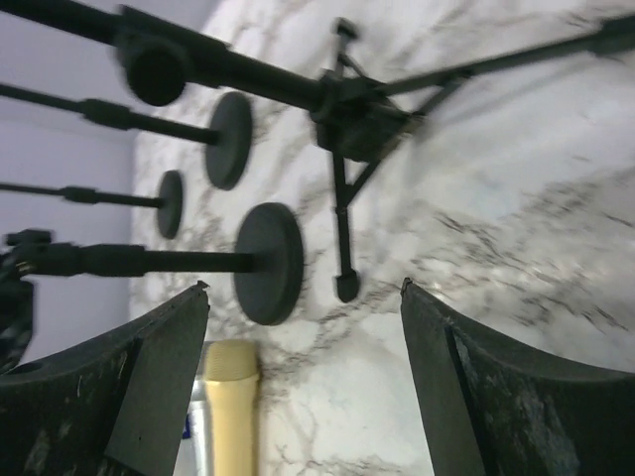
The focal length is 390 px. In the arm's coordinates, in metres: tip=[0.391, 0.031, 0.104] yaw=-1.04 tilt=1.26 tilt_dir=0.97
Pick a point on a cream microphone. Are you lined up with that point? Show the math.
Cream microphone: at (232, 376)
Going straight down, the gripper lands at: (450, 294)
Error right in the picture ≈ -0.199 m
Error up in the picture ≈ -0.064 m
Picture right, in the arm's axes = (cos(yaw), sin(yaw)) = (cos(-1.04), sin(-1.04)) = (0.506, -0.862)
Picture up, in the arm's axes = (-sin(yaw), cos(yaw)) = (0.862, 0.506)
Move = error right × picture right + error up × picture up = -0.199 × (0.506, -0.862) + (-0.064) × (0.862, 0.506) = (-0.156, 0.139) m
Goal = tip + move = (0.391, 0.031) + (-0.156, 0.139) = (0.235, 0.170) m
Length of the move = √((-0.156)² + 0.139²) = 0.209 m
Lined up (within 0.02 m)? 0.209 ≥ 0.02, so no
